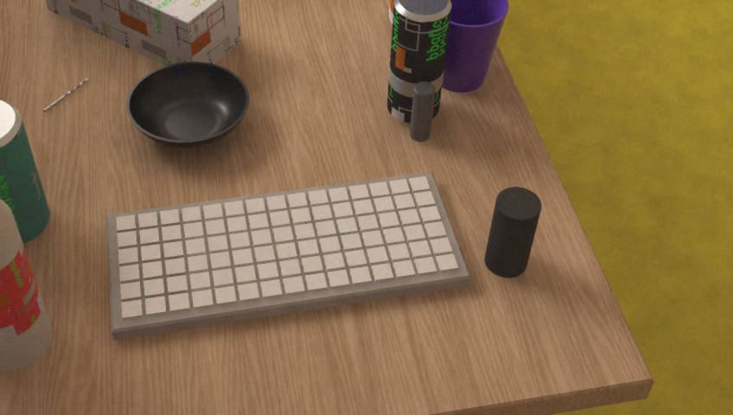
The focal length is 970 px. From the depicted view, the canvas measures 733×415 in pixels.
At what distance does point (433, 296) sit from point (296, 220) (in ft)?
0.455

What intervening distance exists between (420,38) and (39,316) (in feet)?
1.347

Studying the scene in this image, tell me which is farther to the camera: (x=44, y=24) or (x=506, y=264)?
(x=44, y=24)

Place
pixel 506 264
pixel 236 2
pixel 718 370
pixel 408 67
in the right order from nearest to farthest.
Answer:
pixel 506 264 → pixel 408 67 → pixel 236 2 → pixel 718 370

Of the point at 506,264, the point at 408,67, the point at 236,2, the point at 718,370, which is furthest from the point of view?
the point at 718,370

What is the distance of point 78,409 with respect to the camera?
74.3cm

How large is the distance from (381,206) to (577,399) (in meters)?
0.240

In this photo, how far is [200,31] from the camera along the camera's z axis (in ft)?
3.207

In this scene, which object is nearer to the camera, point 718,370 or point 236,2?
point 236,2

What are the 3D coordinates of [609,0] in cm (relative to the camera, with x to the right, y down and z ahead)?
(55.6, -47.3, 221.5)

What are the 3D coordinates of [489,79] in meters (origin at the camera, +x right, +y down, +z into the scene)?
(0.130, -0.135, 1.026)

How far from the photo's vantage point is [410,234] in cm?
85.2

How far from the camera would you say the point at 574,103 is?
1.968 meters

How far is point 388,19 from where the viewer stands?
1.091 m

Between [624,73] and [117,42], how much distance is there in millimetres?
1286

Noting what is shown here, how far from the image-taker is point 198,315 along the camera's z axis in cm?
78.9

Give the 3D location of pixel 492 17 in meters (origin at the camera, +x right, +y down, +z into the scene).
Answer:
(0.129, -0.194, 0.994)

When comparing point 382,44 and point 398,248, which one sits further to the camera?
point 382,44

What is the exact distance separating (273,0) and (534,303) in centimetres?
49.1

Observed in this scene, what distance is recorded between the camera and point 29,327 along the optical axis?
74.4cm

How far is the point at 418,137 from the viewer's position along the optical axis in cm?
95.2

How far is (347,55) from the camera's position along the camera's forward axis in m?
1.045

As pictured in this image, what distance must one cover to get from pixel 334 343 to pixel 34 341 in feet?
0.773
